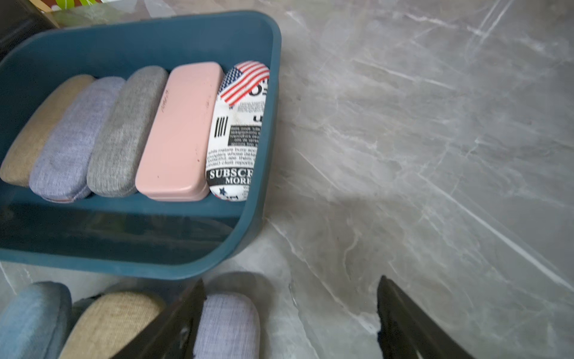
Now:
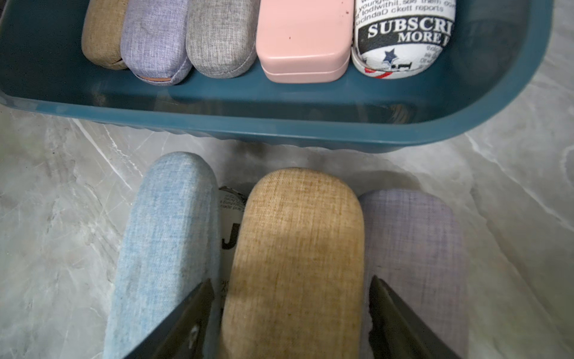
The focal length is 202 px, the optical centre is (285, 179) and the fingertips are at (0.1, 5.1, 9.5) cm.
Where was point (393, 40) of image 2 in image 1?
[223, 182]
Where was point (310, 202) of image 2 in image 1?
[118, 324]
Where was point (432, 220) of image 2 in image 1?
[233, 321]
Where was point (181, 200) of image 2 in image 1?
[15, 345]
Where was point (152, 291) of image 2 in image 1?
out of view
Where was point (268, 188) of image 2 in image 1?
[92, 313]
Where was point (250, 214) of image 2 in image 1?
[71, 338]
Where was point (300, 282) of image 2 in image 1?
out of view
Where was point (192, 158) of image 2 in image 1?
[45, 298]
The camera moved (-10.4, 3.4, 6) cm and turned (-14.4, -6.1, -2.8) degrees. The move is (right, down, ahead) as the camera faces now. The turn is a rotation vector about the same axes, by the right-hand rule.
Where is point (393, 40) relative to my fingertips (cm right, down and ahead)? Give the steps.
Match in image 1: (223, 182)
Lens distortion: small
Without the rotation = (223, 182) rotated by (14.4, 6.1, 2.8) degrees = (246, 128)
Disparity in x = 246 - 393 = -147 px
Pixels from centre = 246 - 285 = -39 px
Depth = (focal length · move right - pixels from centre · move ahead) / disparity = (202 · (-10.4) - (-39) · 6) / (-147) = (-2100.8 - (-234)) / (-147) = -1866.8 / (-147) = 12.7 cm
Right of the camera ≈ 6.8 cm
Down from the camera ≈ -8.1 cm
From the fingertips = (right, down, depth) - fingertips = (6.8, -8.1, 12.7) - (0.1, 5.1, 9.5) = (6.7, -13.2, 3.2) cm
Would the fingertips close on that exact spot? no
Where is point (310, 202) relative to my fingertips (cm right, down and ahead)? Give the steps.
Match in image 1: (118, 324)
Lens distortion: small
Without the rotation = (118, 324) rotated by (14.4, 6.1, 2.8) degrees = (164, 245)
Disparity in x = 164 - 310 = -146 px
Pixels from centre = 164 - 285 = -121 px
Depth = (focal length · move right - pixels from centre · move ahead) / disparity = (202 · (-10.4) - (-121) · 6) / (-146) = (-2100.8 - (-726)) / (-146) = -1374.8 / (-146) = 9.4 cm
Right of the camera = (x - centre x) · depth / focal length = (310 - 285) · 9.4 / 202 = 1.2 cm
Down from the camera = (y - centre y) · depth / focal length = (202 - 179) · 9.4 / 202 = 1.1 cm
From the fingertips = (right, down, depth) - fingertips = (1.2, 1.1, 9.4) - (0.1, 5.1, 9.5) = (1.1, -4.0, -0.1) cm
Would the fingertips close on that exact spot? no
